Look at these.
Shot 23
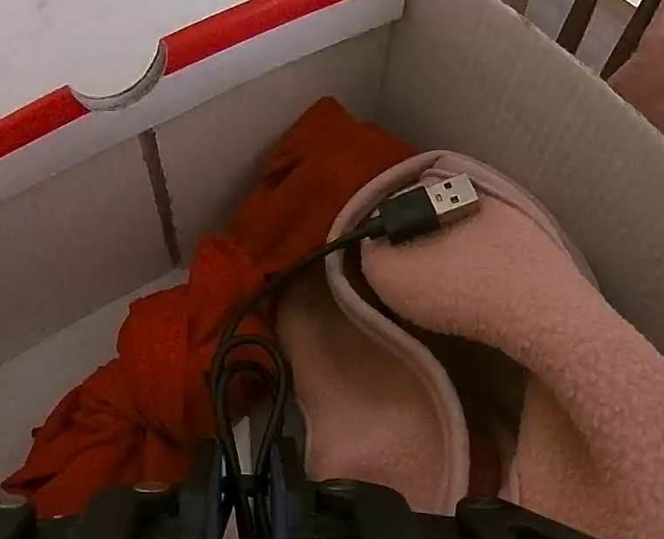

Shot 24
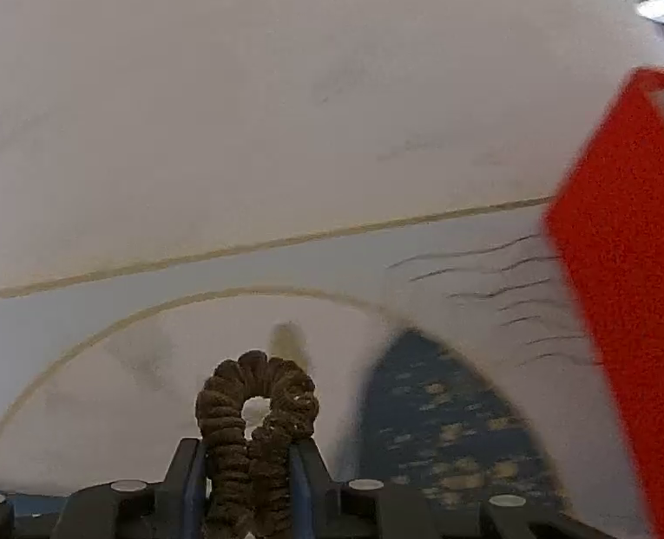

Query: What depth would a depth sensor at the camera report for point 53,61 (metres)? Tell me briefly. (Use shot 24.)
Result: In camera coordinates, point 53,61 has a depth of 0.340 meters.
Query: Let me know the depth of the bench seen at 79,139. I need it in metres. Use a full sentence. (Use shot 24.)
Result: The bench seen at 79,139 lies at roughly 0.311 meters from the camera.
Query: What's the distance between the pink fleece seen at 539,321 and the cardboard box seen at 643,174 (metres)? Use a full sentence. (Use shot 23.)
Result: From the pink fleece seen at 539,321 to the cardboard box seen at 643,174 it is 0.062 meters.
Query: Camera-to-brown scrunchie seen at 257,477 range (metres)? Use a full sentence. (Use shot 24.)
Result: Seen from the camera, the brown scrunchie seen at 257,477 lies at a depth of 0.130 meters.
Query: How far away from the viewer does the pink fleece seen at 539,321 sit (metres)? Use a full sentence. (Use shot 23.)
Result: The estimated depth of the pink fleece seen at 539,321 from the camera is 0.147 meters.
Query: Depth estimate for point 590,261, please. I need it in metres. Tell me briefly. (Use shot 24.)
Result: The z-distance from the camera to point 590,261 is 0.294 meters.
